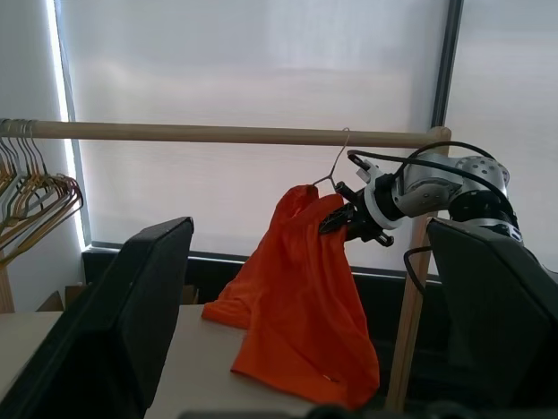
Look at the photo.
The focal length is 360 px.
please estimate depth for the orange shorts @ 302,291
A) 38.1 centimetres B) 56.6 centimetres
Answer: B
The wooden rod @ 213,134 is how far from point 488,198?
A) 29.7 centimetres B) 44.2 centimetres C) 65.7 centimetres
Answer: B
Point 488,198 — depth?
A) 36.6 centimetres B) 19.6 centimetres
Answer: A
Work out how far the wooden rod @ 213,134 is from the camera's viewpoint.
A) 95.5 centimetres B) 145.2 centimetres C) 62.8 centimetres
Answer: C
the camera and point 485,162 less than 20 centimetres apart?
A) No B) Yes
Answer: A
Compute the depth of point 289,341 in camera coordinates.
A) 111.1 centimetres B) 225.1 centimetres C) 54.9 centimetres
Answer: C
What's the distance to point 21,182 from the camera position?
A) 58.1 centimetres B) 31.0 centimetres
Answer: A
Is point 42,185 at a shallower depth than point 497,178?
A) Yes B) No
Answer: B
